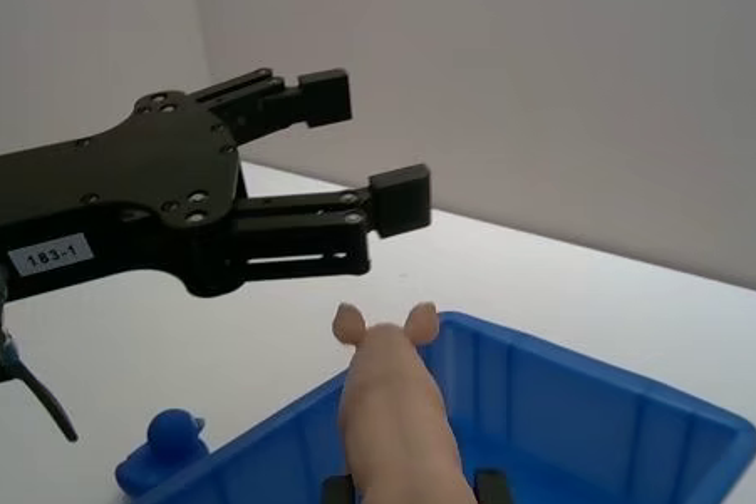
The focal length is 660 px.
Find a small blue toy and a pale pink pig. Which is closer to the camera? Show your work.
Small blue toy: at (166, 447), depth: about 35.9 cm
Pale pink pig: at (401, 451), depth: about 15.9 cm
Compare the depths: 15.9 < 35.9
Closer: pale pink pig
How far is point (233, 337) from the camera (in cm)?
51.1
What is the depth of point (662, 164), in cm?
53.7
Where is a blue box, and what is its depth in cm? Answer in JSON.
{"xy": [617, 427], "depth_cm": 32.3}
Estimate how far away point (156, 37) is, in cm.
79.9
